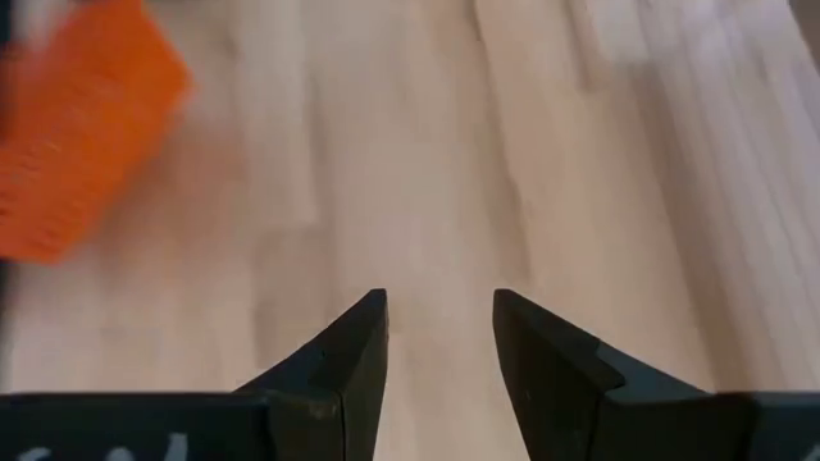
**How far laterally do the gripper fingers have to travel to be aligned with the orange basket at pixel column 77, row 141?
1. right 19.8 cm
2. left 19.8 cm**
2

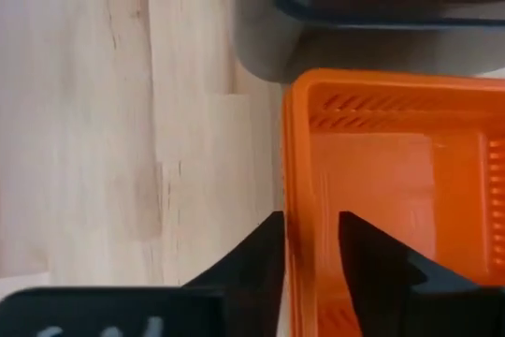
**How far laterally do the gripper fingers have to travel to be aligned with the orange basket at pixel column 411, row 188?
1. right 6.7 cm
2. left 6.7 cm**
1

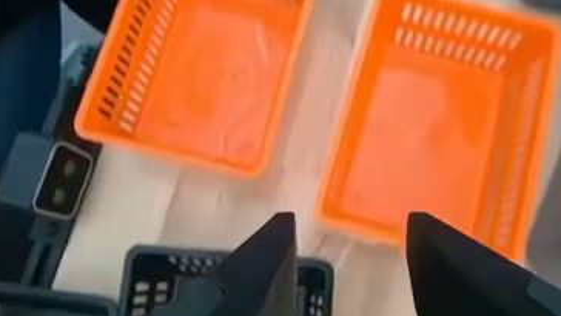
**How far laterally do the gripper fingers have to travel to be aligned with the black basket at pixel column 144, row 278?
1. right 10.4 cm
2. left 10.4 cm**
2

